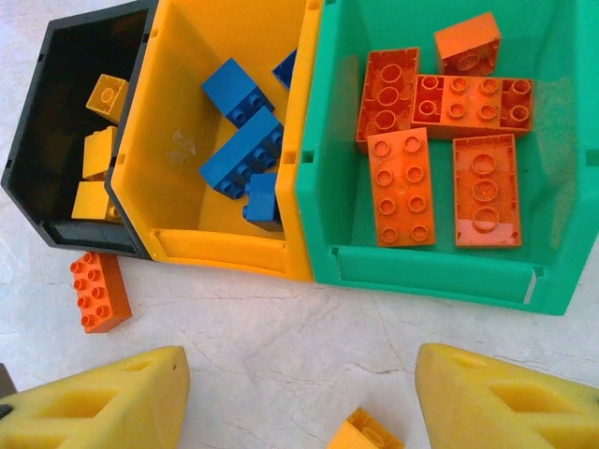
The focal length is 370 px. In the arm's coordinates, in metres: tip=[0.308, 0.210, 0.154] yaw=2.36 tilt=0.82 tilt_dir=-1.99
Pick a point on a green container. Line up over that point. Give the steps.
Green container: at (549, 47)
Going straight down, the gripper lands at: (386, 346)
Error right in the image ≈ 0.101 m
Error up in the image ≈ 0.145 m
Image right, in the arm's axes = (cos(yaw), sin(yaw)) = (cos(2.36), sin(2.36)) = (-0.710, 0.704)
Image up, in the arm's axes = (-sin(yaw), cos(yaw)) = (-0.704, -0.710)
Move = error right × image right + error up × image up = 0.101 × (-0.710, 0.704) + 0.145 × (-0.704, -0.710) = (-0.174, -0.032) m
New position = tip + move = (0.308, 0.210) + (-0.174, -0.032) = (0.134, 0.178) m
Distance to move = √((-0.174)² + (-0.032)²) = 0.177 m
Lined up already (within 0.02 m)? 0.177 ≥ 0.02, so no
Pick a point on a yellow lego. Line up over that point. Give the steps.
Yellow lego: at (107, 100)
Going straight down, the gripper lands at: (386, 346)
Error right in the image ≈ -0.207 m
Error up in the image ≈ 0.199 m
Image right, in the arm's axes = (cos(yaw), sin(yaw)) = (cos(2.36), sin(2.36)) = (-0.710, 0.704)
Image up, in the arm's axes = (-sin(yaw), cos(yaw)) = (-0.704, -0.710)
Move = error right × image right + error up × image up = -0.207 × (-0.710, 0.704) + 0.199 × (-0.704, -0.710) = (0.007, -0.287) m
New position = tip + move = (0.308, 0.210) + (0.007, -0.287) = (0.315, -0.077) m
Distance to move = √(0.007² + (-0.287)²) = 0.287 m
Lined up already (within 0.02 m)? 0.287 ≥ 0.02, so no
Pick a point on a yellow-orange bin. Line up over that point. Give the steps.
Yellow-orange bin: at (156, 210)
Going straight down, the gripper lands at: (386, 346)
Error right in the image ≈ -0.135 m
Error up in the image ≈ 0.089 m
Image right, in the arm's axes = (cos(yaw), sin(yaw)) = (cos(2.36), sin(2.36)) = (-0.710, 0.704)
Image up, in the arm's axes = (-sin(yaw), cos(yaw)) = (-0.704, -0.710)
Move = error right × image right + error up × image up = -0.135 × (-0.710, 0.704) + 0.089 × (-0.704, -0.710) = (0.033, -0.158) m
New position = tip + move = (0.308, 0.210) + (0.033, -0.158) = (0.341, 0.052) m
Distance to move = √(0.033² + (-0.158)²) = 0.161 m
Lined up already (within 0.02 m)? 0.161 ≥ 0.02, so no
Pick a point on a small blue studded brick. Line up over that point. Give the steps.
Small blue studded brick: at (234, 93)
Going straight down, the gripper lands at: (386, 346)
Error right in the image ≈ -0.086 m
Error up in the image ≈ 0.173 m
Image right, in the arm's axes = (cos(yaw), sin(yaw)) = (cos(2.36), sin(2.36)) = (-0.710, 0.704)
Image up, in the arm's axes = (-sin(yaw), cos(yaw)) = (-0.704, -0.710)
Move = error right × image right + error up × image up = -0.086 × (-0.710, 0.704) + 0.173 × (-0.704, -0.710) = (-0.061, -0.183) m
New position = tip + move = (0.308, 0.210) + (-0.061, -0.183) = (0.247, 0.027) m
Distance to move = √((-0.061)² + (-0.183)²) = 0.193 m
Lined up already (within 0.02 m)? 0.193 ≥ 0.02, so no
